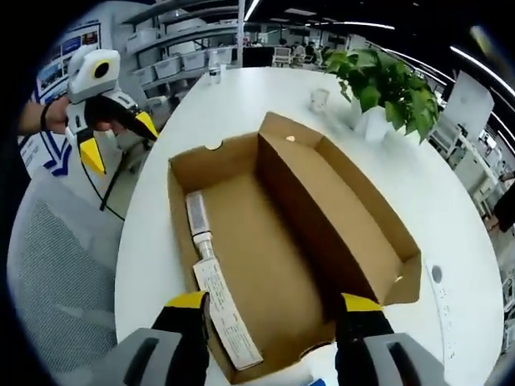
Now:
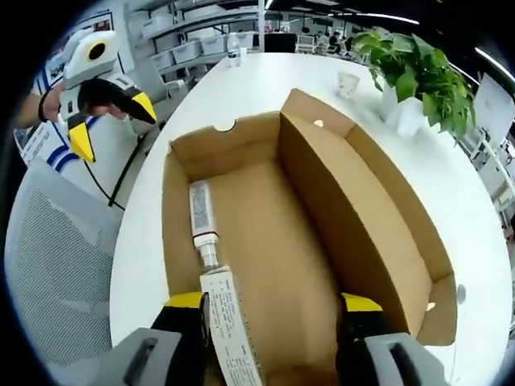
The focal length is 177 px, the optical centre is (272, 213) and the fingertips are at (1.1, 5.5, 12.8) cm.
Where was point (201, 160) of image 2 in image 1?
[195, 175]
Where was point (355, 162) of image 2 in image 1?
[325, 170]
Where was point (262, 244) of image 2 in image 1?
[249, 240]
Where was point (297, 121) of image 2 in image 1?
[272, 139]
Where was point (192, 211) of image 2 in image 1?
[190, 216]
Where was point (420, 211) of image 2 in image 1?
[386, 209]
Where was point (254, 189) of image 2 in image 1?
[239, 197]
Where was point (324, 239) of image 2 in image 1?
[301, 235]
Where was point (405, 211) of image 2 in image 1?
[371, 208]
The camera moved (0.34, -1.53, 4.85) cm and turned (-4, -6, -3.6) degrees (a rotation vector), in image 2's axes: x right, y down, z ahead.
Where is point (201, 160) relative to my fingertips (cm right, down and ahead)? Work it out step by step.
Match in image 1: (195, 175)
Lens distortion: too large to triangulate
Depth by eye ≈ 22.3 cm
Right of the camera ≈ -9.8 cm
Down from the camera ≈ -7.2 cm
From the fingertips = (right, down, depth) - fingertips = (-9.8, -7.2, 22.3) - (1.1, 5.5, 12.8) = (-10.9, -12.7, 9.5) cm
Between the fingers? no
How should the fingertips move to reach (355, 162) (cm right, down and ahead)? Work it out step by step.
Match in image 1: (325, 170)
Lens distortion: too large to triangulate
Depth by eye ≈ 22.9 cm
Right of the camera ≈ 12.1 cm
Down from the camera ≈ -7.4 cm
From the fingertips = (right, down, depth) - fingertips = (12.1, -7.4, 22.9) - (1.1, 5.5, 12.8) = (11.0, -12.9, 10.1) cm
Between the fingers? no
